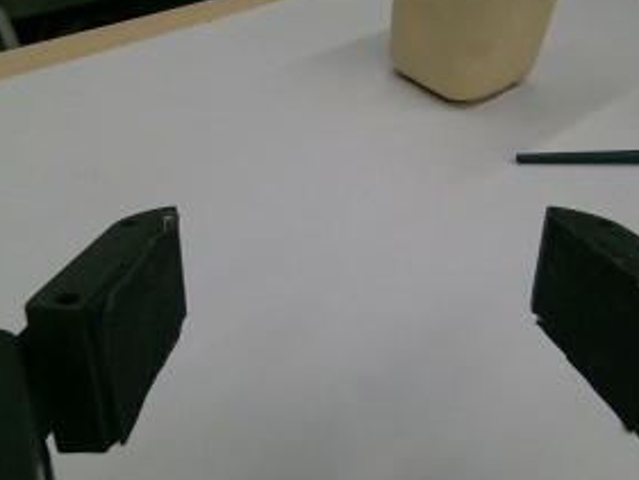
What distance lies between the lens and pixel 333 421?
17.5cm

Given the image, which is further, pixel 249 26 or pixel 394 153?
pixel 249 26

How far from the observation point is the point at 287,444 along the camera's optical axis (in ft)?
0.56

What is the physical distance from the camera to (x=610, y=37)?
1.352 feet

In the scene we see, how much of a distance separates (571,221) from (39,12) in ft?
5.73

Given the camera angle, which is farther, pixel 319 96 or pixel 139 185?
pixel 319 96

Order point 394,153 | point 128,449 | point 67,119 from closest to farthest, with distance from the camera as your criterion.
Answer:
point 128,449, point 394,153, point 67,119

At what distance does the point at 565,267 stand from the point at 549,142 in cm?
23.5

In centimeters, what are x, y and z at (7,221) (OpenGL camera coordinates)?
(-15.6, 0.9, -24.9)

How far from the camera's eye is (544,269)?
0.335ft

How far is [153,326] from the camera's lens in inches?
3.46

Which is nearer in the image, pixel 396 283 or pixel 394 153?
pixel 396 283

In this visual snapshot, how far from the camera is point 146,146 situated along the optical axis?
29.5 centimetres

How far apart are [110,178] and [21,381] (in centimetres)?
23.0

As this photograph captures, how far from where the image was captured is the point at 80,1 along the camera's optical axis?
1.46 m

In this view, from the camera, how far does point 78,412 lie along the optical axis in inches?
2.88

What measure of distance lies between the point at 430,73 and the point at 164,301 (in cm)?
28.0

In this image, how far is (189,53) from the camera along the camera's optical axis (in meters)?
0.38

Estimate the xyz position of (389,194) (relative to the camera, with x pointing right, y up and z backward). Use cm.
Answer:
(3.8, 2.4, -26.4)

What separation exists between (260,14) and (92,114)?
0.20 metres

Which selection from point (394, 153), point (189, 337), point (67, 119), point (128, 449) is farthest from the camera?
point (67, 119)

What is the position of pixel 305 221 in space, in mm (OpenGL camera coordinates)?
(-7, 9, -250)
